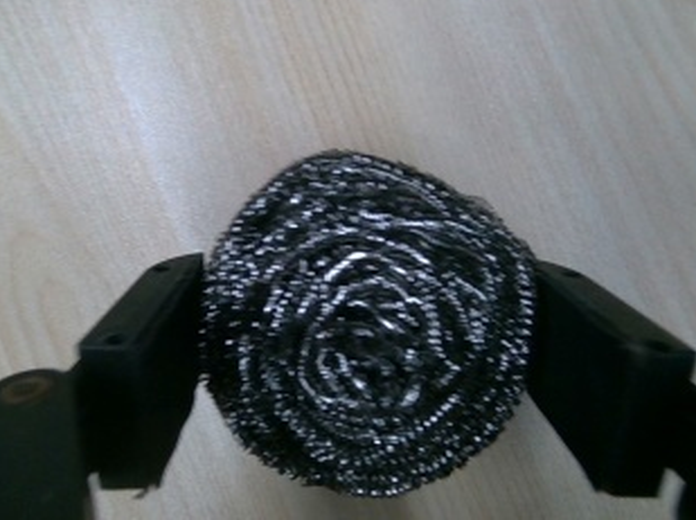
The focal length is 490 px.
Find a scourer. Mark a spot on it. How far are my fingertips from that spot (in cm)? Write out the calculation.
Where the fingertips would meet: pixel (348, 278), depth ≈ 11.2 cm
Scourer: pixel (372, 284), depth ≈ 6.3 cm
Ahead = object depth - fingertip depth = 6.3 - 11.2 = -4.9 cm
Right of the fingertips ≈ -0.1 cm
Down from the fingertips ≈ -0.2 cm
Distance = √(ahead² + right² + down²) = √((-4.9)² + (-0.1)² + (-0.2)²) = 4.9 cm
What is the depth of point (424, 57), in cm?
10.9
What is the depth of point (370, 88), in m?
0.110
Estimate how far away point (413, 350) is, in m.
0.064
